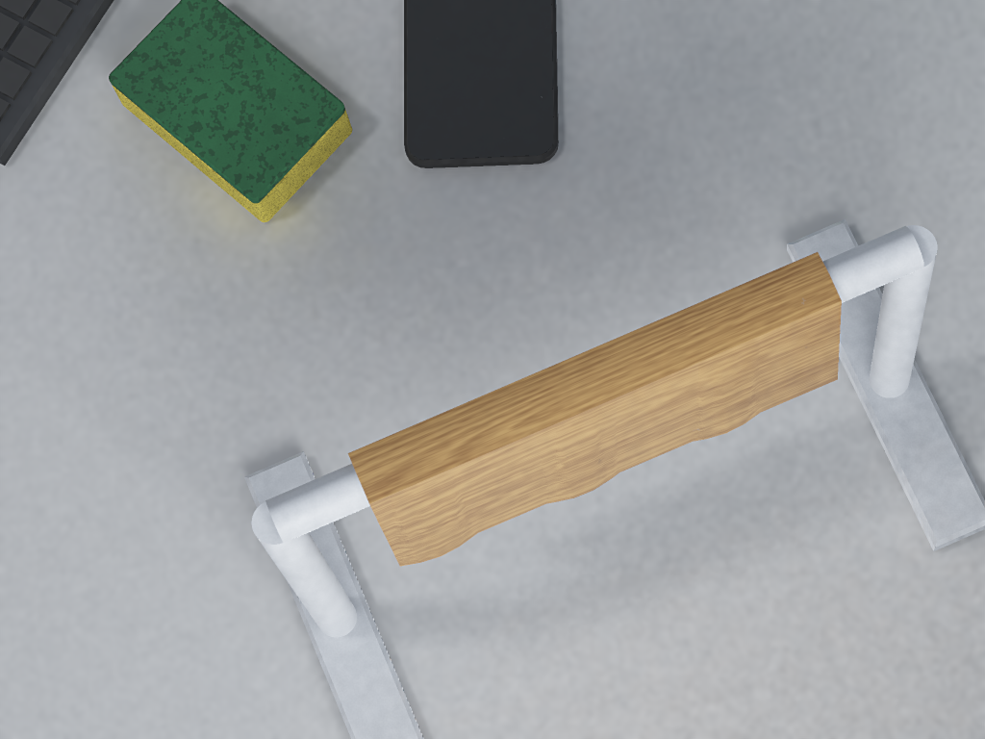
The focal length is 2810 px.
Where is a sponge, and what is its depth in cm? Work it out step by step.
Location: (232, 104)
Endpoints: (149, 33), (313, 172)
Size in the image = sqrt((313 - 149)^2 + (172 - 33)^2) = 215 px
Real size ≈ 10.4 cm
Depth = focal length * real size / size in the image = 2810 * 10.4 / 215 = 135.9 cm
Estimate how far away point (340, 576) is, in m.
1.29
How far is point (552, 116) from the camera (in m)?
1.35
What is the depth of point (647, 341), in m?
1.11
